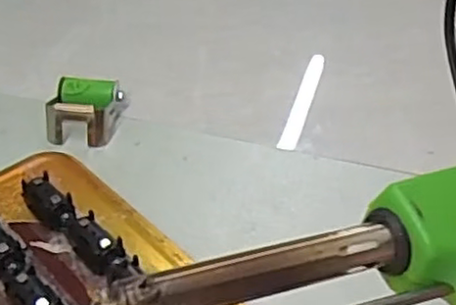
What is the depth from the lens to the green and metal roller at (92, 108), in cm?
40.8
